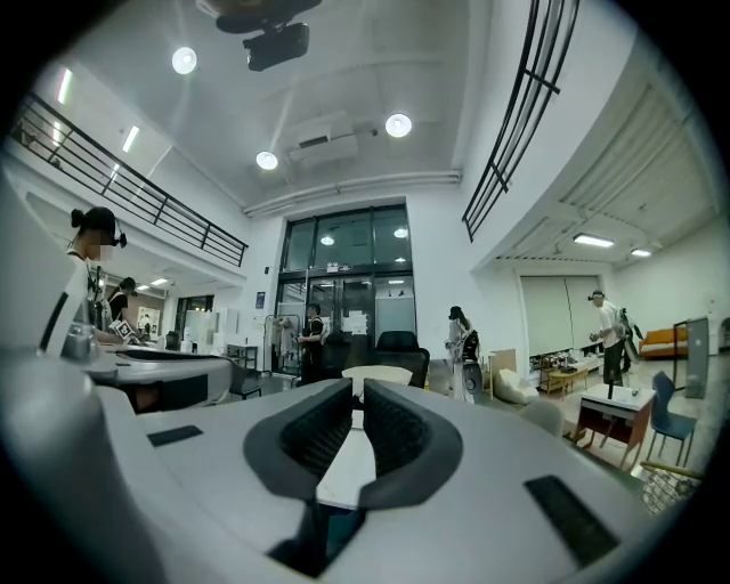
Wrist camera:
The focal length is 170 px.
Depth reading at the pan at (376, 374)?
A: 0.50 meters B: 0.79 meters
B
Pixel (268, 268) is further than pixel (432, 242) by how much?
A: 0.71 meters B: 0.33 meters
A
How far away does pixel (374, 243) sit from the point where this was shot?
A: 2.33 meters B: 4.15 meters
B
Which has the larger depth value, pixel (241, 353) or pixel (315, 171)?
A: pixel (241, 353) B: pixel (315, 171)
B
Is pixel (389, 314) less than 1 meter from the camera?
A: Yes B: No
B
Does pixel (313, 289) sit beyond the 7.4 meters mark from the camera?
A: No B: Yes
A
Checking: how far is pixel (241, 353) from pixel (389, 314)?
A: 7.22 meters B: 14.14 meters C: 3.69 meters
C
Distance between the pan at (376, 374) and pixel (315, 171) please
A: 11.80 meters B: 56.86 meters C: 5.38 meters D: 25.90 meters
C
